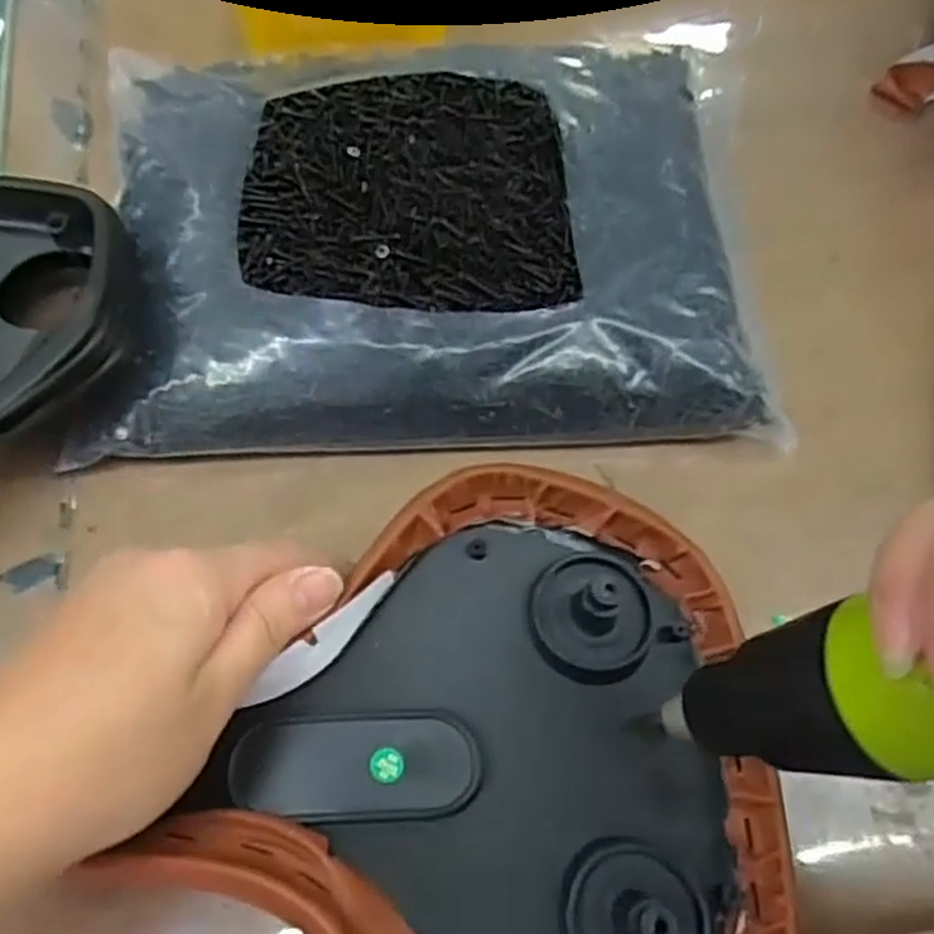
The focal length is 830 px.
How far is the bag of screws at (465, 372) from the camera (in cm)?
36.3
